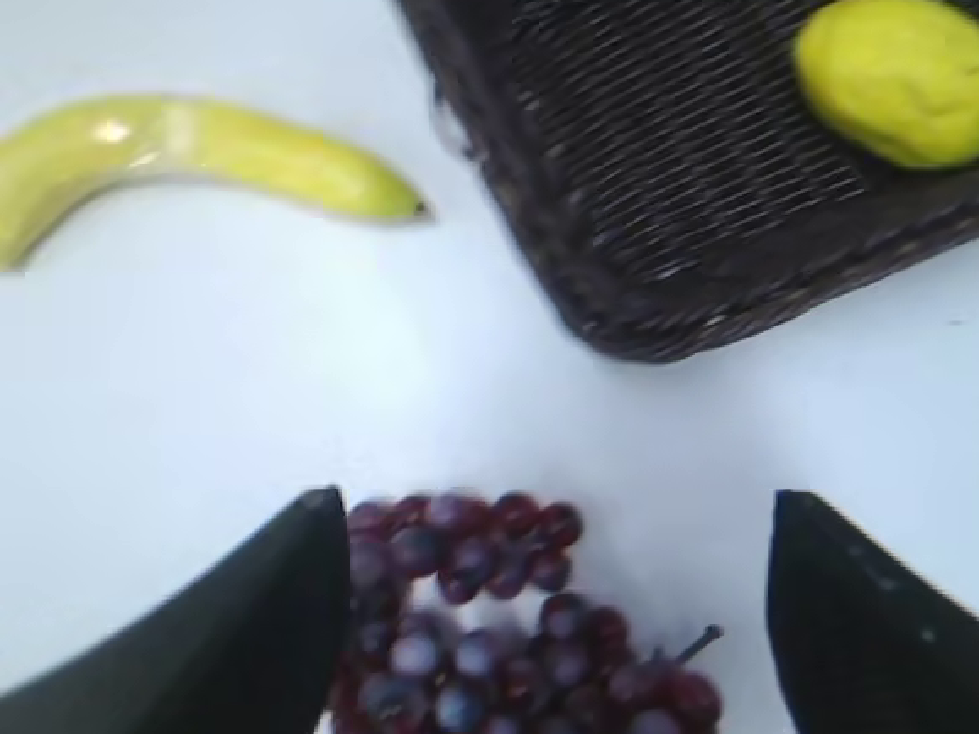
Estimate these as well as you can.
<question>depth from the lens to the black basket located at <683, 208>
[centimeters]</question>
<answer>34.6 cm</answer>
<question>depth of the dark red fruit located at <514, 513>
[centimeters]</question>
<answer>32.5 cm</answer>
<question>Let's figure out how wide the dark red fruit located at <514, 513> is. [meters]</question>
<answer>0.018 m</answer>
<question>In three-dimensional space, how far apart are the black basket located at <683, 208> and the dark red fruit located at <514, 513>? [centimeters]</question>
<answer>14.2 cm</answer>
